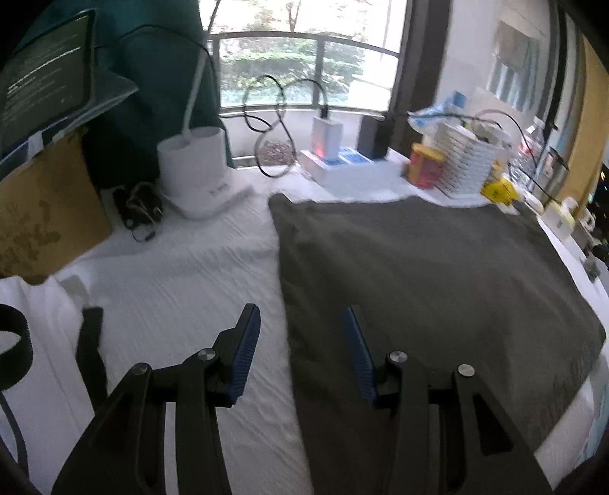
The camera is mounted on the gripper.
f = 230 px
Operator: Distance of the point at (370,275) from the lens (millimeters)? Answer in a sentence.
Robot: Along the camera's viewing axis, the point at (370,275) is 187 millimeters out.
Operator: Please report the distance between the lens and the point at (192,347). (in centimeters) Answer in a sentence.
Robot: The range from the camera to the point at (192,347) is 14.3 centimeters.
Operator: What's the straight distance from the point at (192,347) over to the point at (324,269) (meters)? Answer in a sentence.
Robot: The estimated distance from the point at (324,269) to the point at (192,347) is 0.120 meters.
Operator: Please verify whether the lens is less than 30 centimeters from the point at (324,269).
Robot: yes
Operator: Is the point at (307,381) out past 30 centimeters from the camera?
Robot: no
